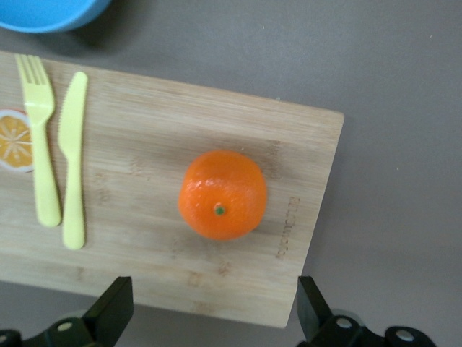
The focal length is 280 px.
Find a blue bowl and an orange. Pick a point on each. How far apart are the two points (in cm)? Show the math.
Blue bowl: at (24, 16), depth ≈ 21.2 cm
Orange: at (221, 200), depth ≈ 20.8 cm
Difference across the image ≈ 20.5 cm
Depth difference = 21.2 − 20.8 = 0.4 cm
Straight-line distance = √(difference across the image² + depth difference²) = √(20.5² + 0.4²) = 20.5 cm
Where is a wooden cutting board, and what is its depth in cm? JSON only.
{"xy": [148, 126], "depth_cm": 25.2}
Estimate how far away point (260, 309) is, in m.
0.304
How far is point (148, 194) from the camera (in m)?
0.271
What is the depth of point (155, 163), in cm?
26.2
